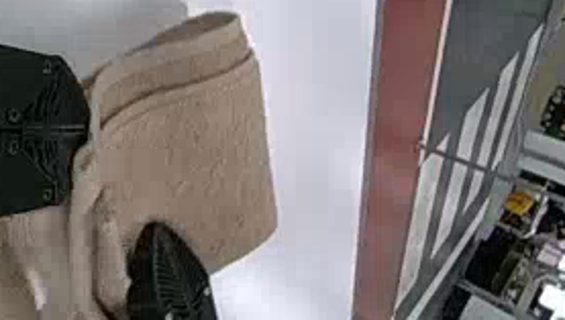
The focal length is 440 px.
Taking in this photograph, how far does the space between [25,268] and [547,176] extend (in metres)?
7.775

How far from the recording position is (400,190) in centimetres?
374.1

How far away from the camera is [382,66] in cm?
252.5

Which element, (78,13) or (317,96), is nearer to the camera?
(78,13)

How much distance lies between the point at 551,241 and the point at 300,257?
9299 millimetres

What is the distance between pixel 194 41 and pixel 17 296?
17.5cm

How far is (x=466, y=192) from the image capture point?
5.737 m

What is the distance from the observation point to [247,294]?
1.641ft

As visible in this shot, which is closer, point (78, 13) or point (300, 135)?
point (78, 13)

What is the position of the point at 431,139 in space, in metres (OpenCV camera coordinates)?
(1.224, -0.177, 3.795)

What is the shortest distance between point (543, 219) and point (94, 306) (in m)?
9.606

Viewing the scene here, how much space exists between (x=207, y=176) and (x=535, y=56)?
666.1 centimetres

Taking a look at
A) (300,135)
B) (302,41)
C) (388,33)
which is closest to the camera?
(302,41)

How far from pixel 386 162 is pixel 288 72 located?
9.564 feet

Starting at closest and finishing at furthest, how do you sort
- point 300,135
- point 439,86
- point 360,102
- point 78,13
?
point 78,13, point 300,135, point 360,102, point 439,86

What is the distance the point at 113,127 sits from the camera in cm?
23.9

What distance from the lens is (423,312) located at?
6634 millimetres

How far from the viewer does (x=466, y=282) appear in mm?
8262

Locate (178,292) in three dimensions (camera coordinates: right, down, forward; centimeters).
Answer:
(-6.7, 8.4, 28.2)

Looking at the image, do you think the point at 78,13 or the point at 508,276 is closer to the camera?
the point at 78,13

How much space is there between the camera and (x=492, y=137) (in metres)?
5.676

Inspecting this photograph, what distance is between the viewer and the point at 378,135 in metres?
2.882

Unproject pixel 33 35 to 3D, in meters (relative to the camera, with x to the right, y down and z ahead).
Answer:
(-0.126, -0.063, 0.208)
